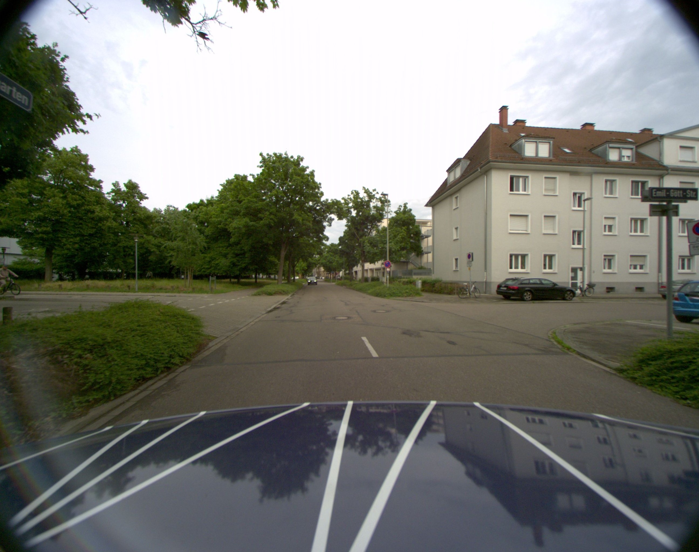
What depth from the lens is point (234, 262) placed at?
28322mm

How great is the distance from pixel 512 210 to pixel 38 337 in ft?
78.6

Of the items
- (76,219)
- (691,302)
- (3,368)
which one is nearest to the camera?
(3,368)

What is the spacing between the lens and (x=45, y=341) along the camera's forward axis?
355cm

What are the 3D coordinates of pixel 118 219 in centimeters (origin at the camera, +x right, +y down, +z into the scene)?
(-2544, -649, 2692)

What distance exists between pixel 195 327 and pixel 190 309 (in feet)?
23.3

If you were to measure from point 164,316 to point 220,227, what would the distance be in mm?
24799

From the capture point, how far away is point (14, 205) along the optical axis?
17.7 m

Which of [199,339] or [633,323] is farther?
[633,323]

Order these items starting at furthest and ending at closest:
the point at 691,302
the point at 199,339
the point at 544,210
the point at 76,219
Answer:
the point at 76,219 > the point at 544,210 > the point at 691,302 > the point at 199,339

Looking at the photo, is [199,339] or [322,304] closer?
[199,339]

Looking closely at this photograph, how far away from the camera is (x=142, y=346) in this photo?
12.6ft

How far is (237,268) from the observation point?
94.4 feet

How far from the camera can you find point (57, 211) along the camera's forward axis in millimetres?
18891

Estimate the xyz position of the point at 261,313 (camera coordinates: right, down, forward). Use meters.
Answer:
(-3.93, 1.55, 10.86)

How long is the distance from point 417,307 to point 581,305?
9.73m

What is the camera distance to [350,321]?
29.5 feet

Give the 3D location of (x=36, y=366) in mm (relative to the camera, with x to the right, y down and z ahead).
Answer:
(-3729, 1033, 2907)

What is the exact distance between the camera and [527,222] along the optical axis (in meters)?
19.4

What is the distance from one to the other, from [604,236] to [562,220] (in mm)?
3971

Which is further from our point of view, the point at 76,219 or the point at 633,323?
the point at 76,219

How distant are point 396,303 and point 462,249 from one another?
12.0 m

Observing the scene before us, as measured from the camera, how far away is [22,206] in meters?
18.0
